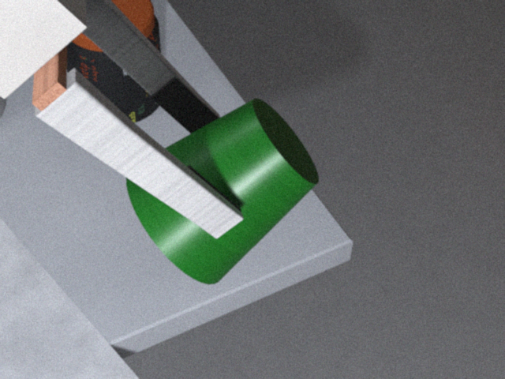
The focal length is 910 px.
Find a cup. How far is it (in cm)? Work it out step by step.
Pixel: (241, 172)
Edge pixels: (185, 136), (262, 237)
Apparent size = sqrt((262 - 185)^2 + (237 - 136)^2) = 127 px
Physical size ≈ 6.8 cm
Distance = focal length * physical size / apparent size = 910 * 6.8 / 127 = 48.7 cm
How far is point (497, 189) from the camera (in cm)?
205.6
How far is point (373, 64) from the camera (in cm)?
233.3
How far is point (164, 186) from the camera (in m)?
0.426
